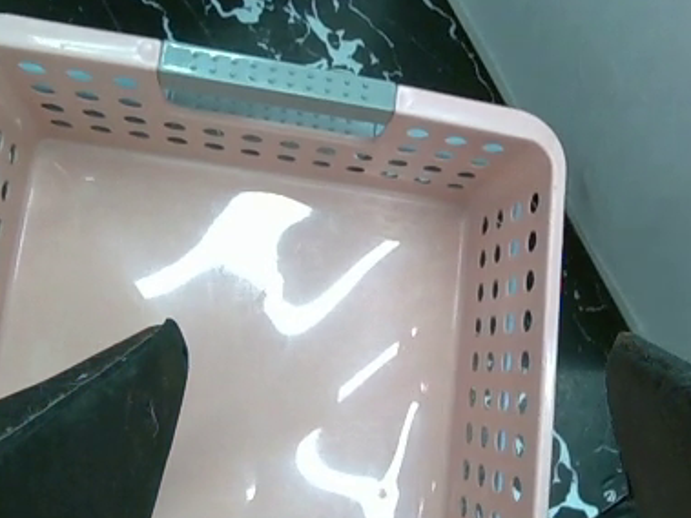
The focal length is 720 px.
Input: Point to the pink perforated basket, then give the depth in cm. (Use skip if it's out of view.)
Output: (70, 274), 30.4cm
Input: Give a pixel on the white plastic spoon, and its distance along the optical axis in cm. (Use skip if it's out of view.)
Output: skip
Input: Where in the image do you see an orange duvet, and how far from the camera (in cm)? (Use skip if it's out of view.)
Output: skip
